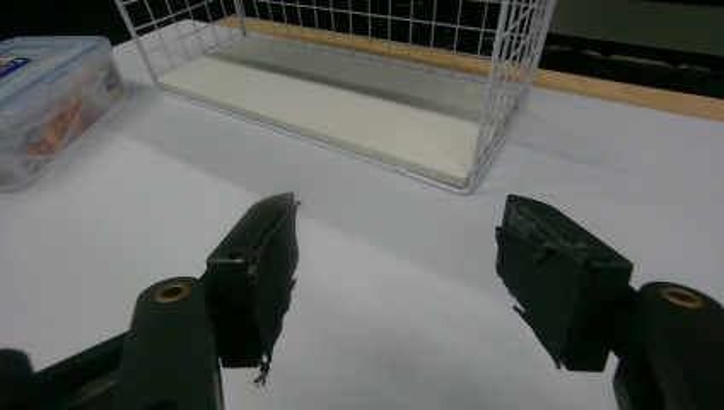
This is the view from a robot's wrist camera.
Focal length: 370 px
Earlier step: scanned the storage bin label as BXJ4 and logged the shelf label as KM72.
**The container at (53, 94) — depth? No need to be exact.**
342 millimetres

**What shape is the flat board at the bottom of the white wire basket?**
The board is a long, flat rectangle.

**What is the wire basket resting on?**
The wire basket is resting on a white table surface.

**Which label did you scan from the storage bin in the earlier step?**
Label BXJ4

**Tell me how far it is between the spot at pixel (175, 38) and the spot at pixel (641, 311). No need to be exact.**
691 millimetres

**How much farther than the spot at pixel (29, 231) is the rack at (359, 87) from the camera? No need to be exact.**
112 millimetres

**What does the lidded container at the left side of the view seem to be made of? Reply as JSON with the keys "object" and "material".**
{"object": "lidded container", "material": "clear plastic"}

